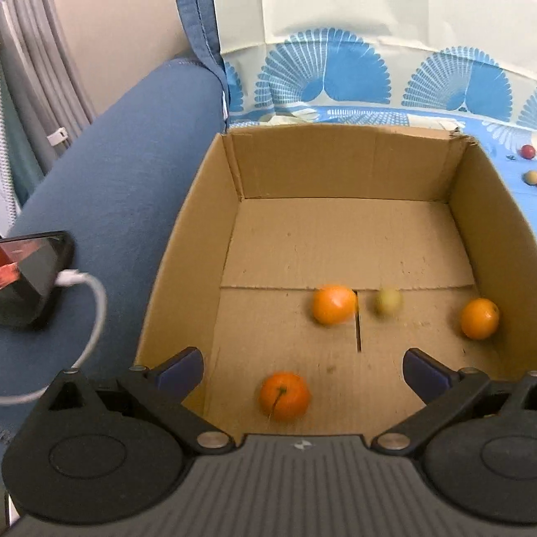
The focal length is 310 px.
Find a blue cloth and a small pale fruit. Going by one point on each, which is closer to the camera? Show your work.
Blue cloth: at (117, 189), depth: about 23.9 cm
Small pale fruit: at (387, 299), depth: about 28.3 cm
Compare the depths: 23.9 < 28.3
Answer: blue cloth
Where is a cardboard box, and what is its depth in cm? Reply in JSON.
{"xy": [286, 211], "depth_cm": 36.4}
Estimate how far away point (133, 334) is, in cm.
19.7
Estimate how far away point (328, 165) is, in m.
0.334
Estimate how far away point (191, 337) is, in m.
0.234
